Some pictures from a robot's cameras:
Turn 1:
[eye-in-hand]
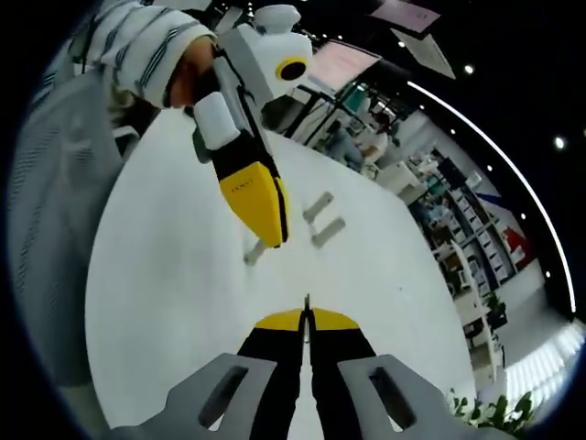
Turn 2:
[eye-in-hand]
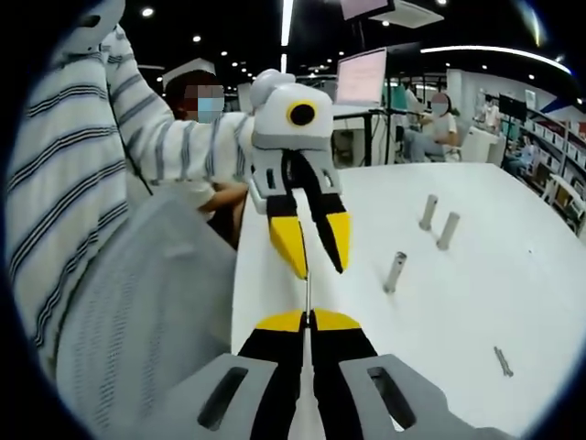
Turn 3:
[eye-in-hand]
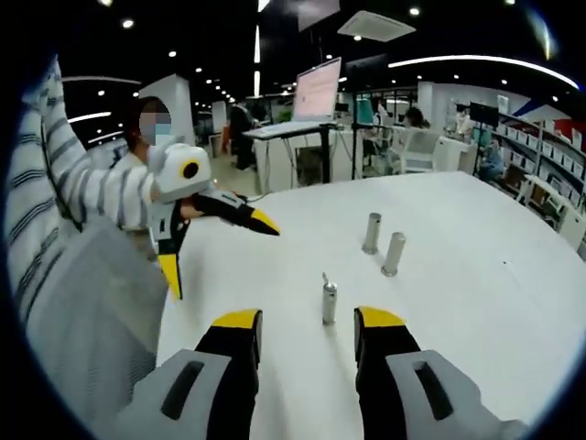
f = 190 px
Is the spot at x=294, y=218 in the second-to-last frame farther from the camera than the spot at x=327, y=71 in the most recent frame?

no

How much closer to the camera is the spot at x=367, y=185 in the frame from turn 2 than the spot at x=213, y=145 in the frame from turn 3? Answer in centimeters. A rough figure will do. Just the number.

391

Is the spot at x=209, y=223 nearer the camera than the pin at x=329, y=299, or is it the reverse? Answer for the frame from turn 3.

pin at x=329, y=299

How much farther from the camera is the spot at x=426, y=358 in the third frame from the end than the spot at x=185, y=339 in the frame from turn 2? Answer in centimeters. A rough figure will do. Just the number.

16

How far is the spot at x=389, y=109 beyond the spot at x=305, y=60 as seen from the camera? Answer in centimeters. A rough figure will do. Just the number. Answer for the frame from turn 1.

454

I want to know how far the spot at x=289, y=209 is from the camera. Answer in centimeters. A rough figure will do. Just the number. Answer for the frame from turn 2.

15

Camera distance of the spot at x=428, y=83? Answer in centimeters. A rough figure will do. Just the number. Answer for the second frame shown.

337

